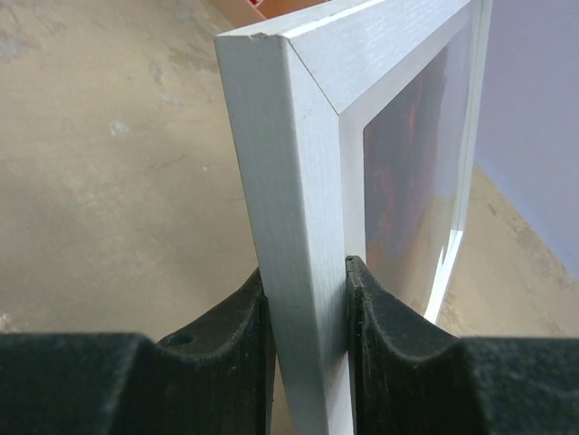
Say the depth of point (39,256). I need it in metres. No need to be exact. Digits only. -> 0.29
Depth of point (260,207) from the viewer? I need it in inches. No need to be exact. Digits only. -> 4
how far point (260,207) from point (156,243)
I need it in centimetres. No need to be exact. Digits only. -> 26
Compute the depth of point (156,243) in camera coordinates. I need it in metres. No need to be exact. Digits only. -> 0.33
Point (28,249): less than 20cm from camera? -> No
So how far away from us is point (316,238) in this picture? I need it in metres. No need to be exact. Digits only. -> 0.10
